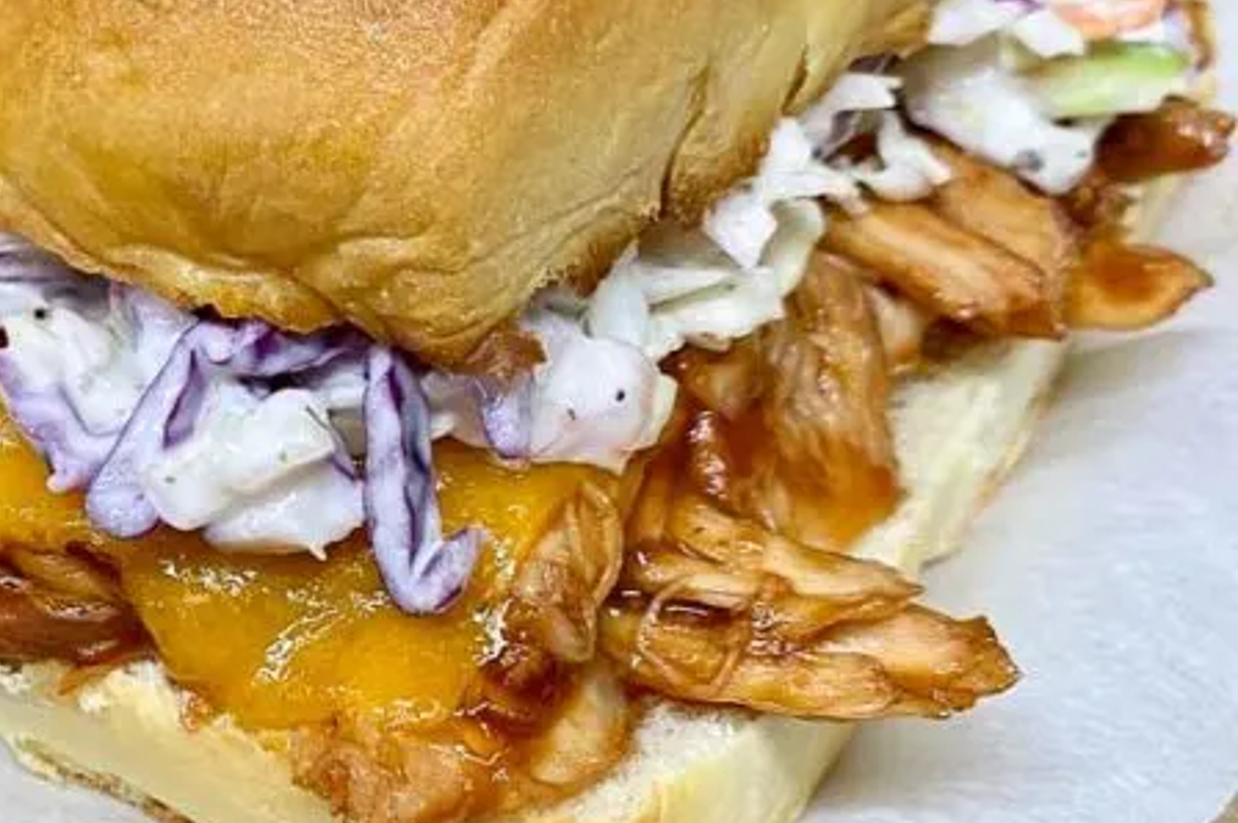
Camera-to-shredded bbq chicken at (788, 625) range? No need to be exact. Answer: 27 centimeters
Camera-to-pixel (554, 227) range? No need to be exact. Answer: 26 centimeters
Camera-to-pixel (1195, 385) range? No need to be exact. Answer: 32 centimeters
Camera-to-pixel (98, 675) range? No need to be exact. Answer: 29 centimeters
